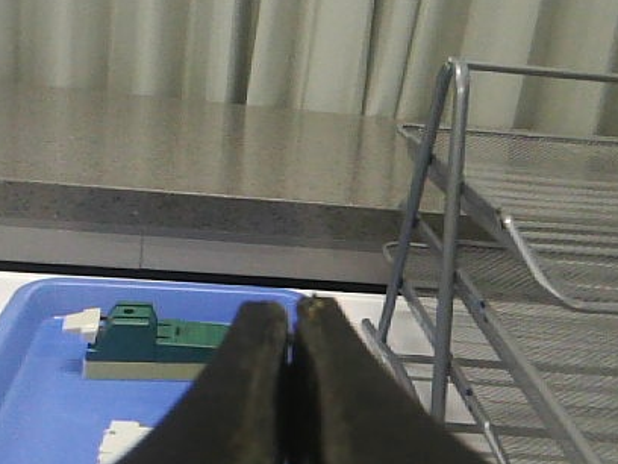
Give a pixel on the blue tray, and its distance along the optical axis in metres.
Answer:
[28,422], 0.509 metres

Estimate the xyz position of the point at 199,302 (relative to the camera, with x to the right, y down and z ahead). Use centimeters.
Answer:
(-10.0, 6.4, 67.9)

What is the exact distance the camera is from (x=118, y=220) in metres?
0.745

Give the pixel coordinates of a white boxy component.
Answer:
(120, 442)

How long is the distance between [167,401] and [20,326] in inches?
5.54

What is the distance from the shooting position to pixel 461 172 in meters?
0.488

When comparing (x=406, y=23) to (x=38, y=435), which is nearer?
(x=38, y=435)

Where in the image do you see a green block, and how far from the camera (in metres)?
(158,341), 0.571 metres

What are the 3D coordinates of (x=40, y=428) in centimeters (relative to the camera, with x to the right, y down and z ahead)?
(-18.0, 13.1, 50.6)

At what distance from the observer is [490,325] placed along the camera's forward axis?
439mm

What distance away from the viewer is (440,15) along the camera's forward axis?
1.332 m

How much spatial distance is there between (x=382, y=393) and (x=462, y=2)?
4.531 feet

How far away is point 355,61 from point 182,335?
0.873 meters

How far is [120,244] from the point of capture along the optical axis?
2.485ft

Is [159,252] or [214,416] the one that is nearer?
[214,416]

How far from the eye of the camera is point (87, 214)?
2.423 feet

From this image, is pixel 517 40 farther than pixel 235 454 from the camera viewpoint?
Yes

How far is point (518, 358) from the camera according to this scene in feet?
1.316

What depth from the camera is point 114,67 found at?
4.375ft

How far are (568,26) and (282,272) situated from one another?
2.987 feet
